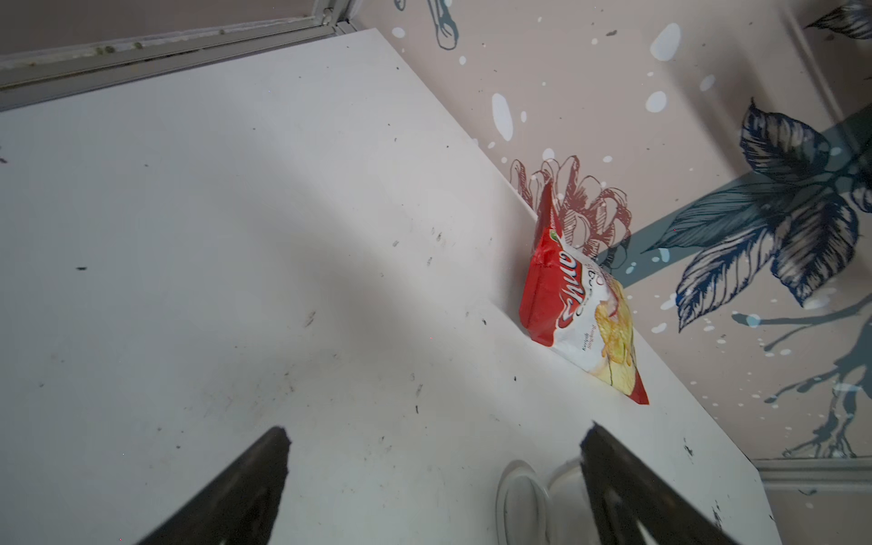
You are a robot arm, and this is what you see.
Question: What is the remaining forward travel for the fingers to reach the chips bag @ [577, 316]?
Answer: 25.0 centimeters

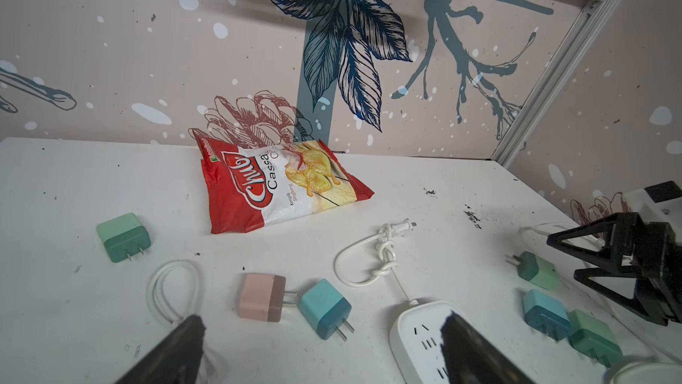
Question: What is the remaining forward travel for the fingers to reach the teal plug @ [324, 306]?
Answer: 12.8 centimeters

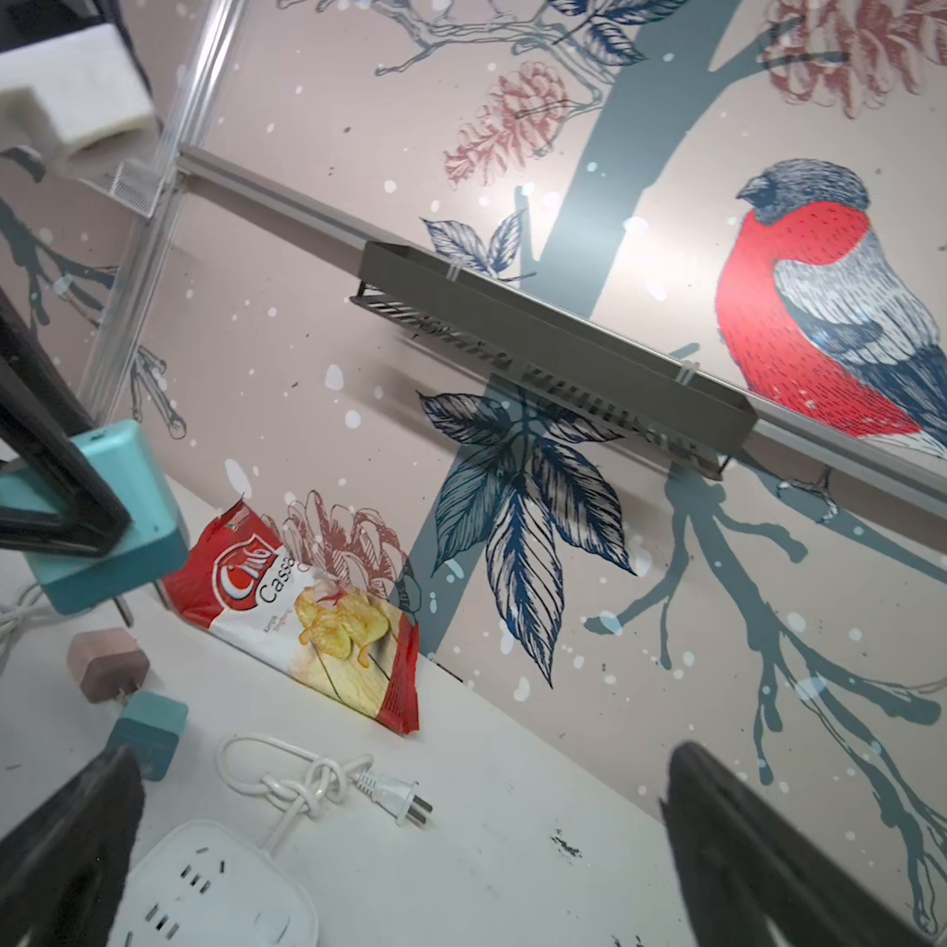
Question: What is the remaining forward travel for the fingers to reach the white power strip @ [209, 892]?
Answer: 9.1 centimeters

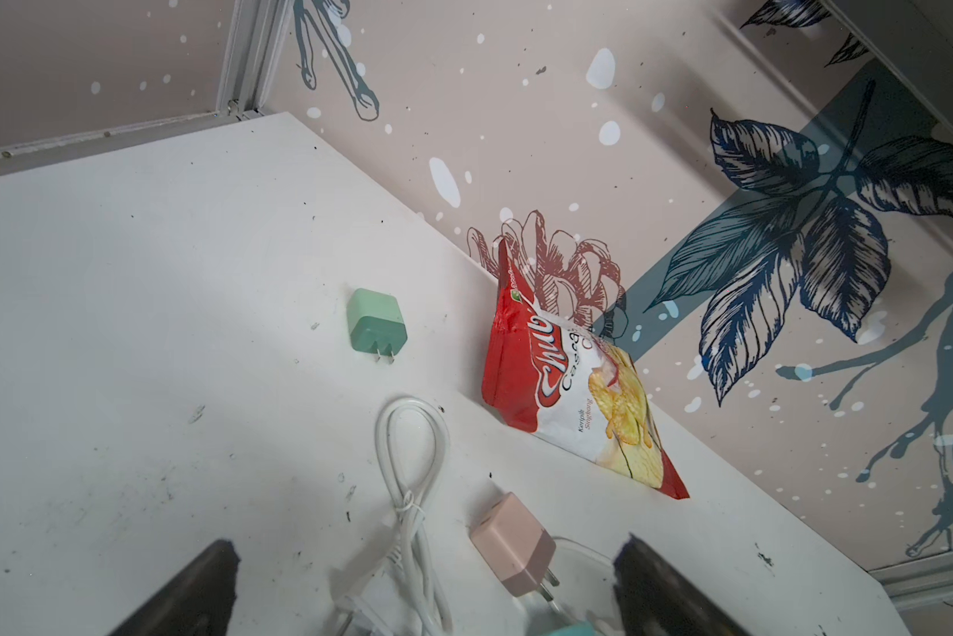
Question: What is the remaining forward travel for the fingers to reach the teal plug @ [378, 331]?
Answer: 21.4 centimeters

